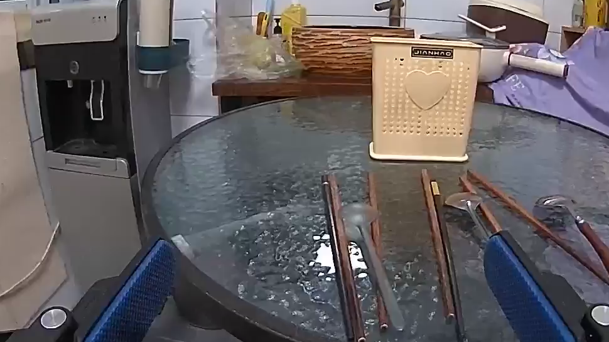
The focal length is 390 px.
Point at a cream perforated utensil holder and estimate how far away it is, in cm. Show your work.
Pixel: (421, 100)
Opposite edges: (373, 98), (474, 102)
Size in pixels = sqrt((474 - 373)^2 + (102 - 98)^2) = 101 px
Actual size ≈ 13.2 cm
Depth = focal length * actual size / size in pixels = 390 * 13.2 / 101 = 51.0 cm
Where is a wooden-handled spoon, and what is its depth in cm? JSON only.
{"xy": [592, 241], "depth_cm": 27.4}
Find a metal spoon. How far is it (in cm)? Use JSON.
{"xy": [372, 255], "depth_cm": 29.2}
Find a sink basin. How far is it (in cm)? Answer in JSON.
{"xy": [350, 48], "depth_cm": 104.1}
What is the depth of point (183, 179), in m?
0.433
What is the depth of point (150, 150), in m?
1.015
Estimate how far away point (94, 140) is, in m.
0.919
